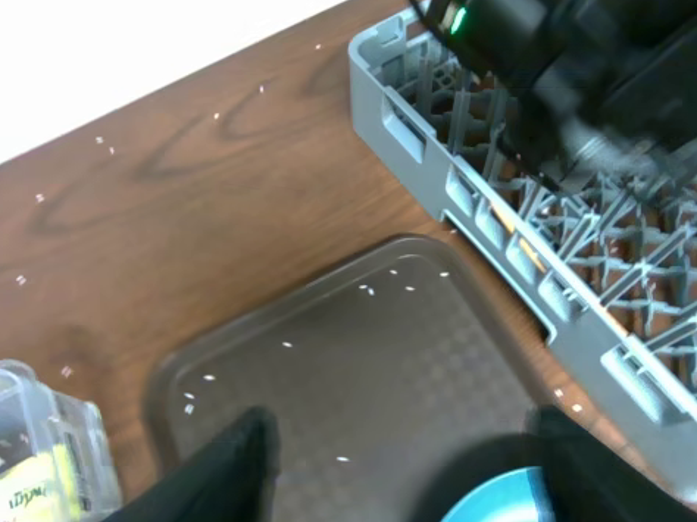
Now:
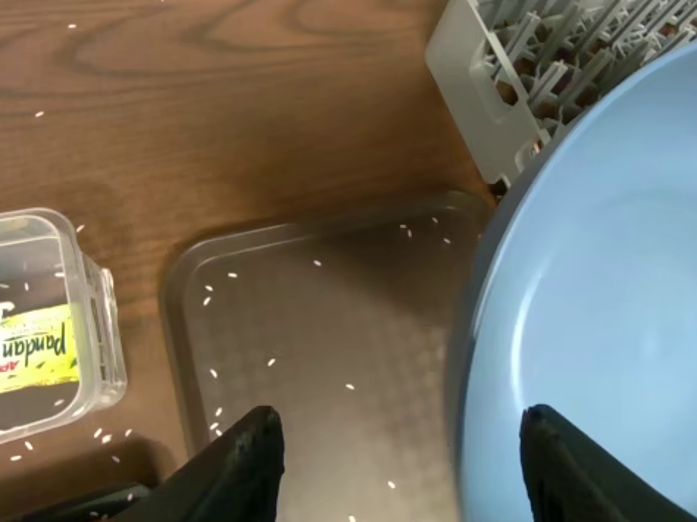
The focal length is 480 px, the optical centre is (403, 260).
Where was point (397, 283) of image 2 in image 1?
[370, 342]
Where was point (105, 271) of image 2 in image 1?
[89, 404]
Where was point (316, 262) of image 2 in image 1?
[286, 344]
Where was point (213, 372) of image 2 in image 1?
hidden
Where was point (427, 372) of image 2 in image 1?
[419, 424]
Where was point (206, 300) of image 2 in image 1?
[188, 408]
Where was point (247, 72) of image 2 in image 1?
[194, 189]
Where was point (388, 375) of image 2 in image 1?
[380, 437]
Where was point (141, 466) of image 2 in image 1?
out of view
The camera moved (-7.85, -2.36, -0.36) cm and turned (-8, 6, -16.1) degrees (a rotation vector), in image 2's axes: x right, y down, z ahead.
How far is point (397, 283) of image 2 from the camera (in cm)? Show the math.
In image 1: (370, 342)
Lens distortion: small
Corrected for the turn = (370, 342) rotated by (8, -6, 16.1) degrees = (308, 256)
Disparity in x = 308 - 397 = -89 px
Pixels from centre = 308 - 403 = -95 px
Depth = (focal length × move right - pixels from centre × move ahead) / disparity = (480 × (-7.85) - (-95) × (-0.36)) / (-89) = (-3768 - 34.2) / (-89) = -3802.2 / (-89) = 42.7 cm
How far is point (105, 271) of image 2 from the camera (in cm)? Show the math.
In image 1: (89, 404)
Lens distortion: small
Corrected for the turn = (89, 404) rotated by (8, -6, 16.1) degrees = (-1, 239)
Disparity in x = -1 - 105 = -106 px
Pixels from centre = -1 - 403 = -404 px
Depth = (focal length × move right - pixels from centre × move ahead) / disparity = (480 × (-7.85) - (-404) × (-0.36)) / (-106) = (-3768 - 145.44) / (-106) = -3913.44 / (-106) = 36.9 cm
